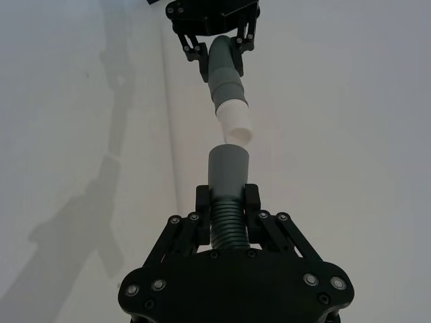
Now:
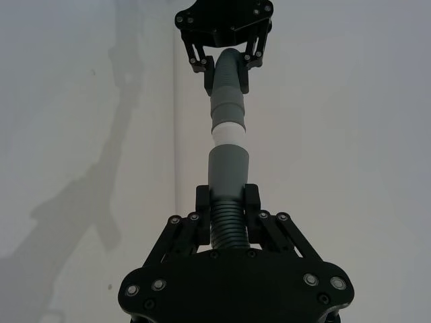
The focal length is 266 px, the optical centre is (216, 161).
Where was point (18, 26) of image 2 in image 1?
[13, 30]
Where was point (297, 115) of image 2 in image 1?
[288, 107]
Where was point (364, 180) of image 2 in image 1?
[359, 162]
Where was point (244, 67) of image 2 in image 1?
[237, 50]
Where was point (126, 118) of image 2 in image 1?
[123, 118]
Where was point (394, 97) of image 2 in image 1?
[379, 81]
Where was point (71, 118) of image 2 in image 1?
[70, 117]
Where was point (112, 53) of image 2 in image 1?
[105, 56]
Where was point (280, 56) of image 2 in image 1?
[266, 52]
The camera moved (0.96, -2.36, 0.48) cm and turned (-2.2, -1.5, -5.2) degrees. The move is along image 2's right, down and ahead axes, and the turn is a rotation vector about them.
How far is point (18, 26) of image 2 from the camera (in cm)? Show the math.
In image 1: (13, 30)
Lens distortion: small
With the camera's turn undone = (13, 30) rotated by (2.2, 1.5, 5.2) degrees = (33, 2)
Shift in y = 2 − 26 = -24 px
Pixels from centre = 2 − 161 = -159 px
Depth = (focal length × move down − pixels from centre × move ahead) ÷ shift = (266 × (-2.36) − (-159) × 0.48) ÷ (-24) = (-627.76 − (-76.32)) ÷ (-24) = -551.44 ÷ (-24) = 23.0 cm
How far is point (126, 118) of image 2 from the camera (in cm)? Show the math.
In image 1: (123, 118)
Lens distortion: small
With the camera's turn undone = (123, 118) rotated by (2.2, 1.5, 5.2) degrees = (135, 100)
Shift in y = 100 − 118 = -18 px
Pixels from centre = 100 − 161 = -61 px
Depth = (focal length × move down − pixels from centre × move ahead) ÷ shift = (266 × (-2.36) − (-61) × 0.48) ÷ (-18) = (-627.76 − (-29.28)) ÷ (-18) = -598.48 ÷ (-18) = 33.2 cm
